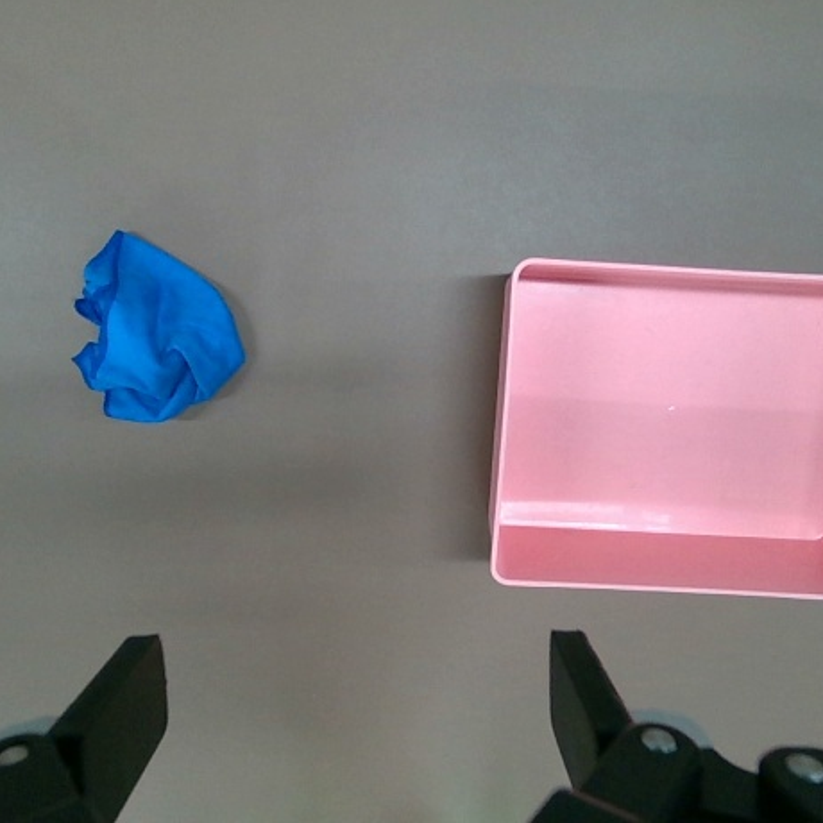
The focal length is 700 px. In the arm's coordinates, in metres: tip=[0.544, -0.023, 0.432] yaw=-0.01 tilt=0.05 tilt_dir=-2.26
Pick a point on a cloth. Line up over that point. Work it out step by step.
Cloth: pixel (167, 349)
Going straight down, the gripper lands at: (402, 386)
Gap right in the picture ≈ -0.184 m
Gap up in the picture ≈ 0.037 m
Picture right, in the arm's axes = (cos(yaw), sin(yaw)) = (cos(-0.01), sin(-0.01)) = (1.000, -0.010)
Picture up, in the arm's axes = (-sin(yaw), cos(yaw)) = (0.010, 1.000)
Move = gap right × picture right + gap up × picture up = -0.184 × (1.000, -0.010) + 0.037 × (0.010, 1.000) = (-0.184, 0.039) m
Target = tip + move = (0.544, -0.023) + (-0.184, 0.039) = (0.360, 0.016) m
Distance to move = √((-0.184)² + 0.039²) = 0.188 m
Lined up to begin with (within 0.02 m)? 0.188 ≥ 0.02, so no
